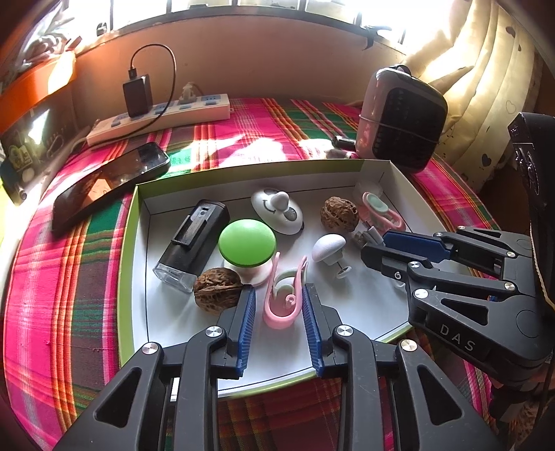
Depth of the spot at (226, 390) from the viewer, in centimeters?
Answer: About 9 centimeters
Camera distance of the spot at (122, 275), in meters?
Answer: About 0.09 meters
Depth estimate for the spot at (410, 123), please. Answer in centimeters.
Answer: About 19 centimeters
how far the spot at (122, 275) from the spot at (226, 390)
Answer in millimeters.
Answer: About 86 millimeters
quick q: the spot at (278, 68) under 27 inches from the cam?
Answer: Yes
